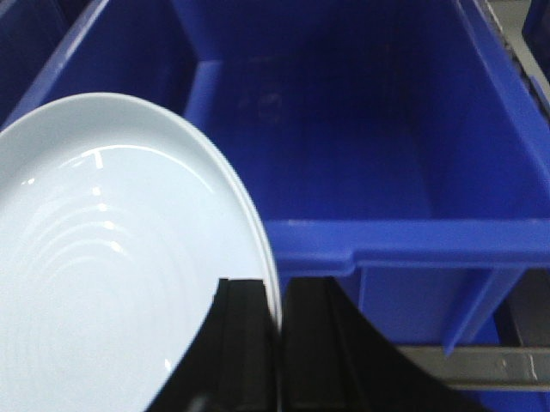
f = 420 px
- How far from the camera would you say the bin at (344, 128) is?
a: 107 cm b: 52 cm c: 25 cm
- b
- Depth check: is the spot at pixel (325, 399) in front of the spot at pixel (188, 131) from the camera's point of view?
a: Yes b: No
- a
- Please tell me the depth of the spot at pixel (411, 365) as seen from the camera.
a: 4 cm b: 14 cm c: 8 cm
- c
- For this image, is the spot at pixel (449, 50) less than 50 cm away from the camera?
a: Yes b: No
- a
